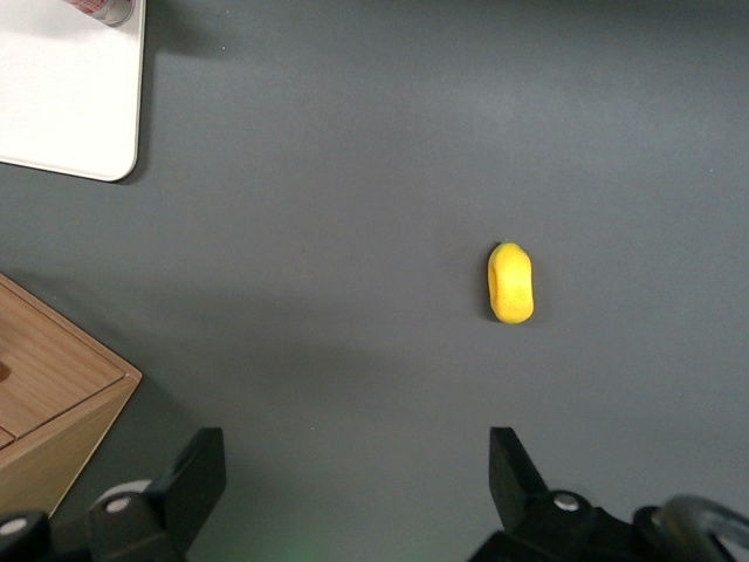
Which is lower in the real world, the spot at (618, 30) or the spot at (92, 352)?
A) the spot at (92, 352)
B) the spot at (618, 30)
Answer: B)
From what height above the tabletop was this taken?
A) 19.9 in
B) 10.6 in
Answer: A)
